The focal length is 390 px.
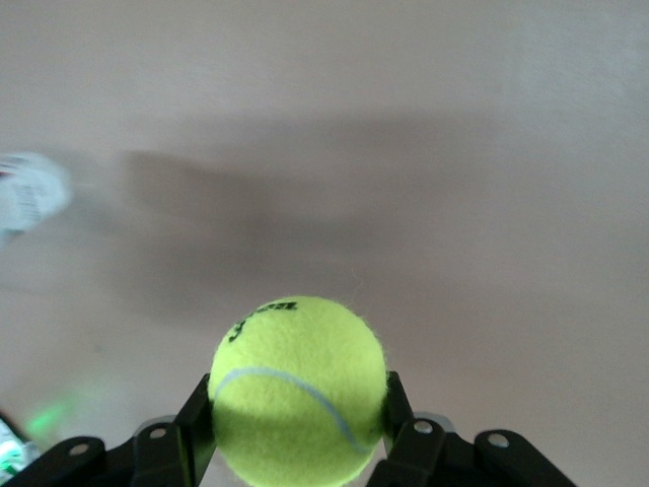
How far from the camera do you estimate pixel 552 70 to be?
0.317 m

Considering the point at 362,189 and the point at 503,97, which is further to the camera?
the point at 362,189

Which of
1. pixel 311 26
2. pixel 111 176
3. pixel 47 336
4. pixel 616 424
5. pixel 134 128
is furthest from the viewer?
pixel 47 336

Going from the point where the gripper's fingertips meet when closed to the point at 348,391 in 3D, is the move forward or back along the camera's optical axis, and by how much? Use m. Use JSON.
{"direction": "back", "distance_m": 0.038}

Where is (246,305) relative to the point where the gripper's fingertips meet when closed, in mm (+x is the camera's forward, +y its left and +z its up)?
(353, 95, -20)

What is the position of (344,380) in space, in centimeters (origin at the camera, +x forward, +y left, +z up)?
(12.7, -0.6, -4.4)

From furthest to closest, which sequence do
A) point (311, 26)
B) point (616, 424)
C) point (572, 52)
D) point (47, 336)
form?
point (47, 336)
point (616, 424)
point (311, 26)
point (572, 52)

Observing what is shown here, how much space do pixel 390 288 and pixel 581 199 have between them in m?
0.200

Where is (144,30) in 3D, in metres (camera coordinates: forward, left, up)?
(0.432, 0.203, 0.238)

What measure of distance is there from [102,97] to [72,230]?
216 mm

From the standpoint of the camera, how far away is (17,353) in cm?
77.2

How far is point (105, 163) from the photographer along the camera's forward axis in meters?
0.514

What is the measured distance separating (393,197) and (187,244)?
0.282 m

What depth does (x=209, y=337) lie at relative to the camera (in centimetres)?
56.1

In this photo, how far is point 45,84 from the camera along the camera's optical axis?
0.501 meters

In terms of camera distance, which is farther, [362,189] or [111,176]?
[111,176]

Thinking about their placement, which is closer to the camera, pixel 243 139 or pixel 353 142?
pixel 353 142

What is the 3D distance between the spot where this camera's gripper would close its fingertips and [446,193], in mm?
274

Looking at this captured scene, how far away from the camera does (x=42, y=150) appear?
54.0 cm

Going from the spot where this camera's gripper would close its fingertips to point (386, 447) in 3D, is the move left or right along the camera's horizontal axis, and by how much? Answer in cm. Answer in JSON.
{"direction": "right", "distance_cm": 3.1}

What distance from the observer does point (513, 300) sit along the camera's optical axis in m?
0.393

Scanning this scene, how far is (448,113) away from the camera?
0.355 meters

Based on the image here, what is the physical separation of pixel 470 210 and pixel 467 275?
69mm

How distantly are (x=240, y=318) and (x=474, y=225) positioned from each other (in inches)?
12.61

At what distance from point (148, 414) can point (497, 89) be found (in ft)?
2.355

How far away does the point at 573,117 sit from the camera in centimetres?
32.3

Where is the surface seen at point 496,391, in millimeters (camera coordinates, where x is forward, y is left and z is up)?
(434, -188, -162)
